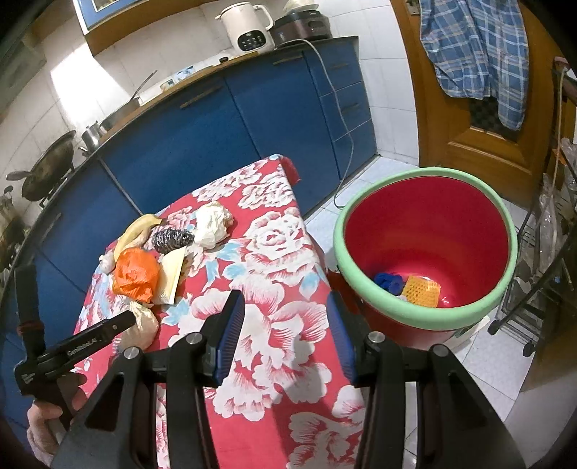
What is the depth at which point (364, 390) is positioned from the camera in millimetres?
130

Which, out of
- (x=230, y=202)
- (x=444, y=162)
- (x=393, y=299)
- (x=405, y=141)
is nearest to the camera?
(x=393, y=299)

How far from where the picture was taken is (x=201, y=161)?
2.190 feet

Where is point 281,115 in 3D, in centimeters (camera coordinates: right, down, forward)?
(-2.3, -48.0, 77.1)

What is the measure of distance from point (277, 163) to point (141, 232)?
0.327m

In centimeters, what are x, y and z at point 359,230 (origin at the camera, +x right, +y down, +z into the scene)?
(11.0, -1.3, 32.2)

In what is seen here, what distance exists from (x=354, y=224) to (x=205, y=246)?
21.0cm

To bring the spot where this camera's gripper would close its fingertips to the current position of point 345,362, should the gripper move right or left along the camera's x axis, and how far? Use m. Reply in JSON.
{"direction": "right", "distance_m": 0.023}

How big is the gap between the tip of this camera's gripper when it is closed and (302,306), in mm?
75

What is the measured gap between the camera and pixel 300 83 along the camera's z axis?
0.747m

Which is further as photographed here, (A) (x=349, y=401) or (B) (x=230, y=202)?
(B) (x=230, y=202)

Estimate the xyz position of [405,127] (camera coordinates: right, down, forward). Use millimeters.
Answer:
(659, -617, 991)

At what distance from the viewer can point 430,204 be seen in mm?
313

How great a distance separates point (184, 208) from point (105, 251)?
0.358 m

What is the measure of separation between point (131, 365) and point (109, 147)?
687 millimetres

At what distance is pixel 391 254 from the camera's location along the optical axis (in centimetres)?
40.3

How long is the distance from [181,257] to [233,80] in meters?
0.641

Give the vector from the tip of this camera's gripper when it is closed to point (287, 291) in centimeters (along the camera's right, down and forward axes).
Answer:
(0.0, 1.5, 8.7)

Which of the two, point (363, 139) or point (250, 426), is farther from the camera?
point (363, 139)

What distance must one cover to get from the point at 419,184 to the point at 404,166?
3.345ft

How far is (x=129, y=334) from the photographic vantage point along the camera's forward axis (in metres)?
0.193

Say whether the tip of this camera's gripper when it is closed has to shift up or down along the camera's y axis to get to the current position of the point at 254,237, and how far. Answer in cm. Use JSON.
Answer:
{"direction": "up", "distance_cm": 3.9}

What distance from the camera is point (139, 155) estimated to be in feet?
1.732

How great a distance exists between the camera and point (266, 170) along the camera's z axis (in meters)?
0.416

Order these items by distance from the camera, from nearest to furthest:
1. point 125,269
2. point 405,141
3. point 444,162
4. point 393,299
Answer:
point 393,299, point 125,269, point 444,162, point 405,141

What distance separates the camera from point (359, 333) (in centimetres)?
8.2

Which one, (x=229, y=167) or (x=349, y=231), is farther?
(x=229, y=167)
